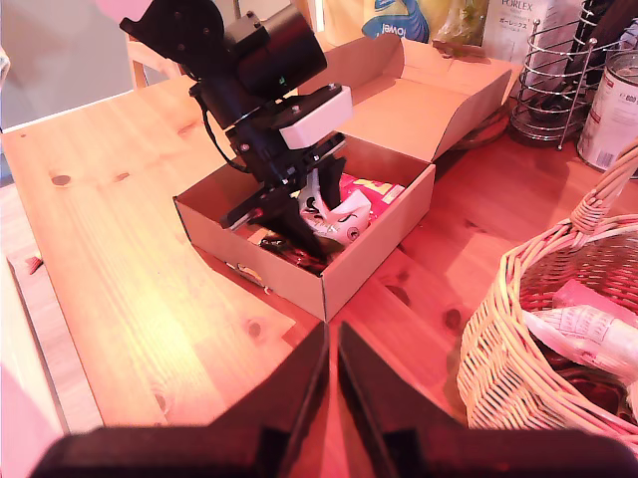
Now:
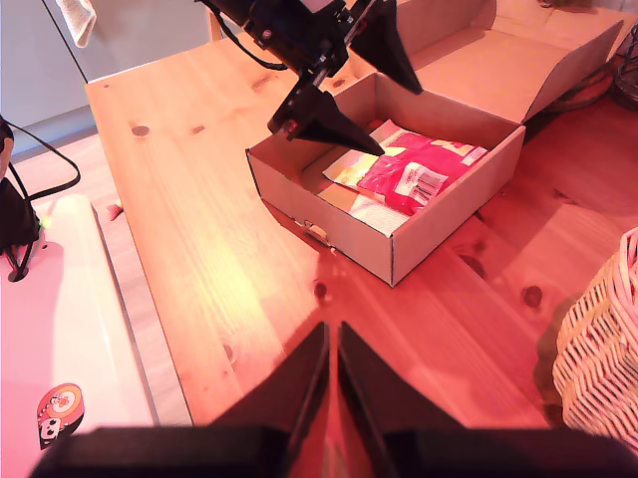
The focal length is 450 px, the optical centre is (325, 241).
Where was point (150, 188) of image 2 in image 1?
[72, 239]
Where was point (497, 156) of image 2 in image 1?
[413, 193]
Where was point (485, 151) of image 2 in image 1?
[403, 189]
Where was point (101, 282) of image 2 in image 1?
[20, 341]
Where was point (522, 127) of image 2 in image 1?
[432, 166]
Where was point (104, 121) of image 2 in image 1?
[21, 172]
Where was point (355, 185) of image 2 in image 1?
hidden
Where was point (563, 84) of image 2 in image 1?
[465, 126]
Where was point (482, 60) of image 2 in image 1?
[395, 105]
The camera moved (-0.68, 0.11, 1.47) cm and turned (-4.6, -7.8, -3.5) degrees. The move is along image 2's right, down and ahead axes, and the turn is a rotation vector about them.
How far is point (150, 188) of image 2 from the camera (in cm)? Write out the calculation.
Same point in image 1: (72, 239)
Lens distortion: small
Without the rotation = (72, 239) rotated by (4.6, 7.8, 3.5) degrees = (148, 191)
Shift in y = 191 − 188 = 3 px, too small to triangulate
Depth by eye ≈ 54.8 cm
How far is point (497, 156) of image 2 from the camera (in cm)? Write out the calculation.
Same point in image 1: (413, 193)
Lens distortion: small
Without the rotation = (413, 193) rotated by (4.6, 7.8, 3.5) degrees = (484, 161)
Shift in x = 484 − 497 = -13 px
Pixels from centre = 484 − 325 = 159 px
Depth = (focal length × move right − pixels from centre × move ahead) / shift = (450 × (-0.68) − 159 × 1.47) / (-13) = (-306 − 233.73) / (-13) = -539.73 / (-13) = 41.5 cm
